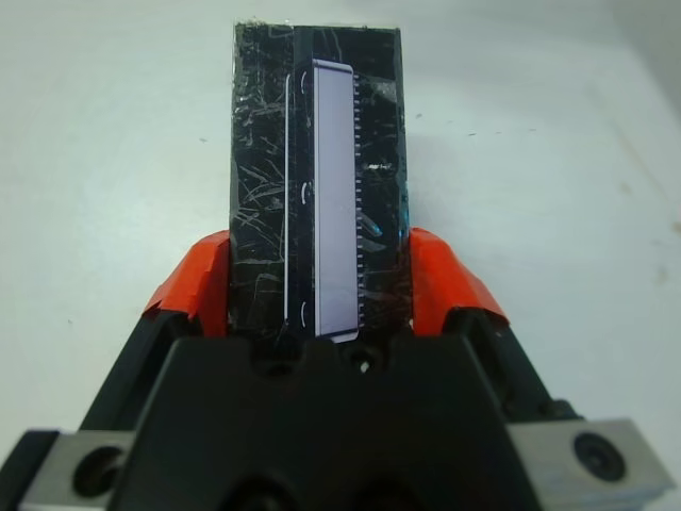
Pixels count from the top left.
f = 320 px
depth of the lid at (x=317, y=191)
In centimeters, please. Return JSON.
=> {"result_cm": 10.8}
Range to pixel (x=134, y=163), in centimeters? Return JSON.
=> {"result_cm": 17.0}
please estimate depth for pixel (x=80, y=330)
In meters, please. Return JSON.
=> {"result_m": 0.137}
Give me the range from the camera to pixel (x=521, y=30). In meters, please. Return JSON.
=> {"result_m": 0.232}
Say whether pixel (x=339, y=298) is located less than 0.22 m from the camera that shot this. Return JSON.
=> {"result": true}
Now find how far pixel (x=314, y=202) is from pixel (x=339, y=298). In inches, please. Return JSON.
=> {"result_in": 1.3}
